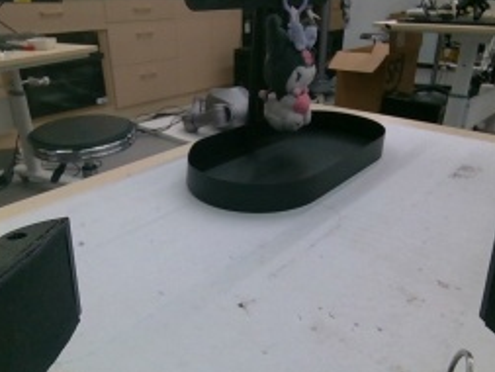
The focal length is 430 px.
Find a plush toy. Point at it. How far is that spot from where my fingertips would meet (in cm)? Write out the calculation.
Where the fingertips would meet: pixel (273, 240), depth: about 11.4 cm
Plush toy: pixel (290, 71), depth: about 48.7 cm
Ahead = object depth - fingertip depth = 48.7 - 11.4 = 37.3 cm
Right of the fingertips: about 5.2 cm
Down from the fingertips: about -17.0 cm
Total distance = sqrt(ahead^2 + right^2 + down^2) = sqrt(37.3^2 + 5.2^2 + (-17.0)^2) = 41.3 cm
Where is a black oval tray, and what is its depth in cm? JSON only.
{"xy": [269, 171], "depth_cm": 48.8}
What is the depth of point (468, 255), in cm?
33.6
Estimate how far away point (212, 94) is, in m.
2.585
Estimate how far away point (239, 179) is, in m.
0.469
